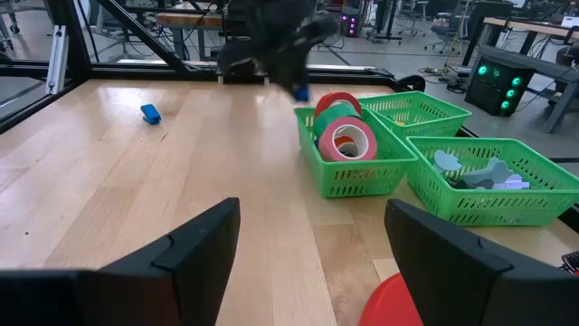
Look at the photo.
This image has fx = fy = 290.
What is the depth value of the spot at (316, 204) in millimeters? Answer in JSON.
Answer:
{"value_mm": 334}
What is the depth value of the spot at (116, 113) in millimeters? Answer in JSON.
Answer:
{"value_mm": 508}
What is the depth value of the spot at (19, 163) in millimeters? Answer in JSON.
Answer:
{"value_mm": 364}
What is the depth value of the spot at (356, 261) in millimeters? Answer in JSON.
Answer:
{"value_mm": 268}
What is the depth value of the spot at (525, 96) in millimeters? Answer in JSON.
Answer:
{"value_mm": 2915}
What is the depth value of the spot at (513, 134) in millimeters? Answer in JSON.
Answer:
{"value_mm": 2278}
